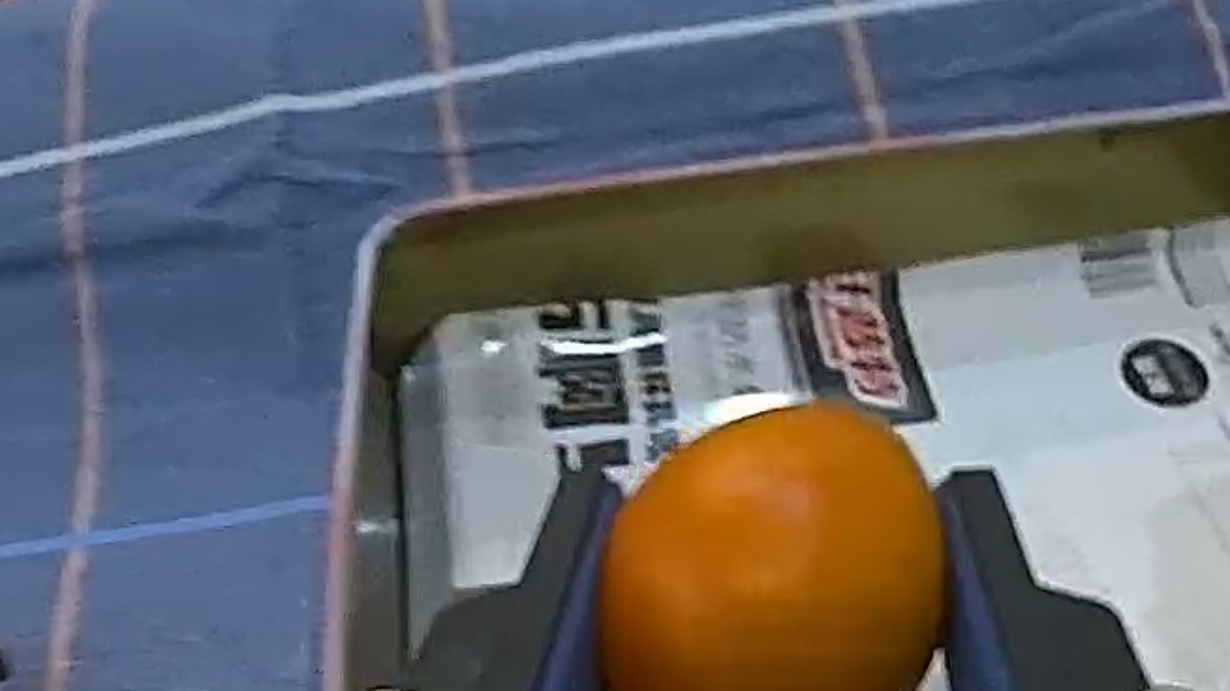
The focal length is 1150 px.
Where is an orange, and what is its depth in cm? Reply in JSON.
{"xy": [772, 571], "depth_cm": 10.0}
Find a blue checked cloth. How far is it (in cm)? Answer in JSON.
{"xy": [12, 282], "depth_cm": 21.6}
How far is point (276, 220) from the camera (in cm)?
22.8
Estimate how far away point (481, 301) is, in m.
0.215
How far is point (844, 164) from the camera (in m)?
0.216
